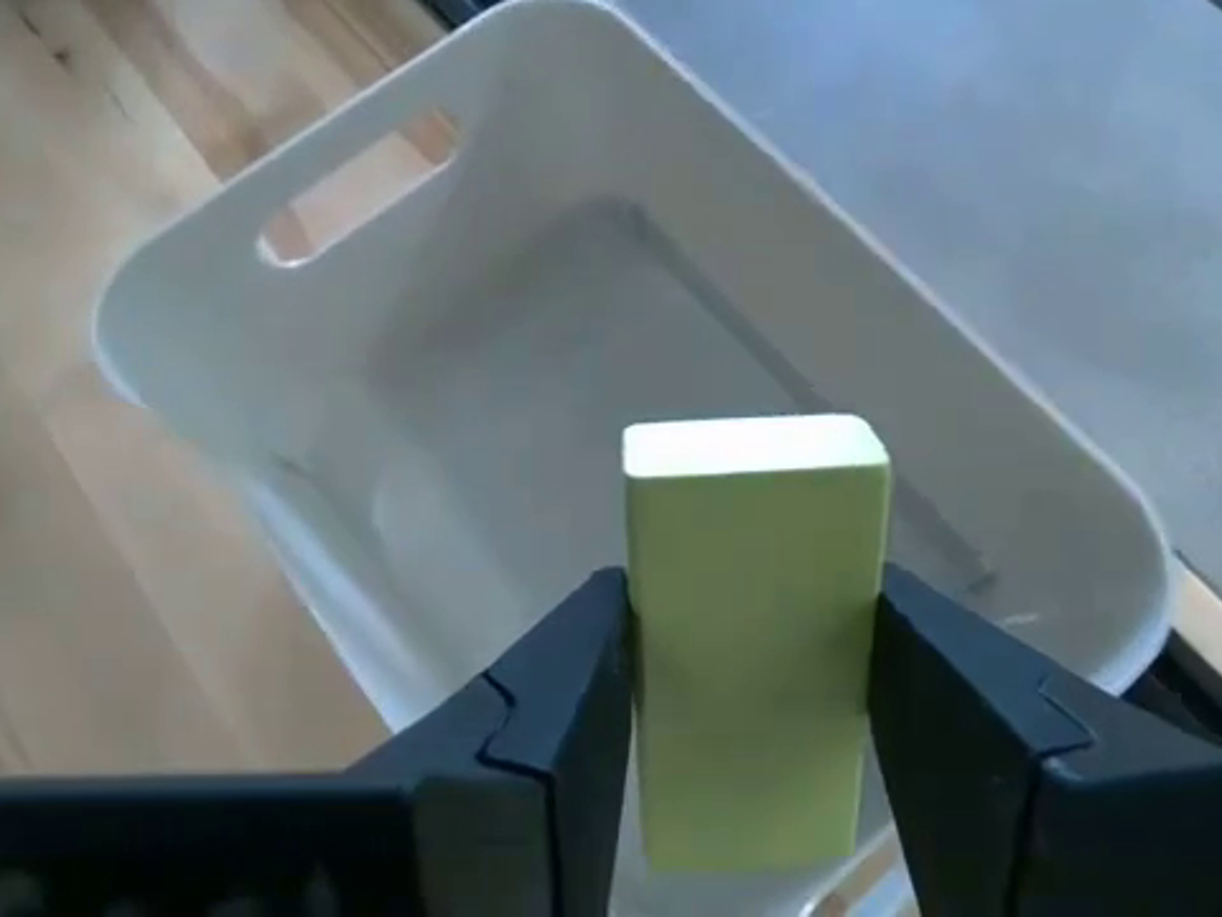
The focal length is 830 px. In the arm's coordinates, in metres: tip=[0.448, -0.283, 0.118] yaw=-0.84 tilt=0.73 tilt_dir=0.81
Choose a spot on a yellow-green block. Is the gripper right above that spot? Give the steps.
Yellow-green block: at (762, 487)
Where the gripper would land: (749, 600)
Offset right in the image ≈ 0.001 m
Offset up in the image ≈ 0.007 m
Image right, in the arm's axes = (cos(yaw), sin(yaw)) = (cos(-0.84), sin(-0.84)) = (0.667, -0.745)
Image up, in the arm's axes = (-sin(yaw), cos(yaw)) = (0.745, 0.667)
Move = offset right × image right + offset up × image up = 0.001 × (0.667, -0.745) + 0.007 × (0.745, 0.667) = (0.006, 0.004) m
Target = tip + move = (0.448, -0.283) + (0.006, 0.004) = (0.454, -0.279) m
Distance to move = √(0.006² + 0.004²) = 0.007 m
Lined up (within 0.02 m)? 0.007 < 0.02, so yes
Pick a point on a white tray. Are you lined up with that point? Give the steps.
White tray: at (614, 278)
Where the gripper would land: (749, 600)
Offset right in the image ≈ -0.036 m
Offset up in the image ≈ 0.123 m
Image right, in the arm's axes = (cos(yaw), sin(yaw)) = (cos(-0.84), sin(-0.84)) = (0.667, -0.745)
Image up, in the arm's axes = (-sin(yaw), cos(yaw)) = (0.745, 0.667)
Move = offset right × image right + offset up × image up = -0.036 × (0.667, -0.745) + 0.123 × (0.745, 0.667) = (0.068, 0.109) m
Target = tip + move = (0.448, -0.283) + (0.068, 0.109) = (0.516, -0.174) m
Distance to move = √(0.068² + 0.109²) = 0.128 m
Lined up (within 0.02 m)? 0.128 ≥ 0.02, so no
